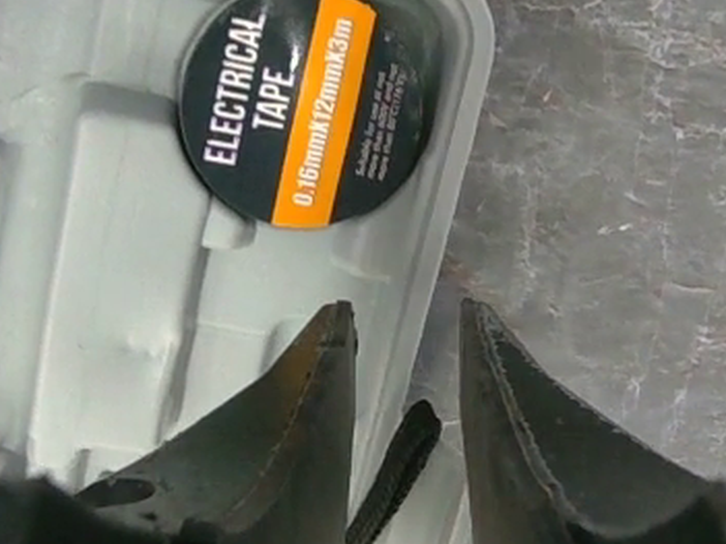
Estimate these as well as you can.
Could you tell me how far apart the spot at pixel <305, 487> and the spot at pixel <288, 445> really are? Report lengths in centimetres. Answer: 0.5cm
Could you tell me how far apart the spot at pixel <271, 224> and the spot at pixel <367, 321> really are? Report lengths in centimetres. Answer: 2.9cm
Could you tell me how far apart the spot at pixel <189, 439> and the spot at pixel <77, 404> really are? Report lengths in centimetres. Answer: 8.4cm
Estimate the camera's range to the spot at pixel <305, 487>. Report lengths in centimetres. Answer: 8.5cm
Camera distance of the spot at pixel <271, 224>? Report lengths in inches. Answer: 6.3in
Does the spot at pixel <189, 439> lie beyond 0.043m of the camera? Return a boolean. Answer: true
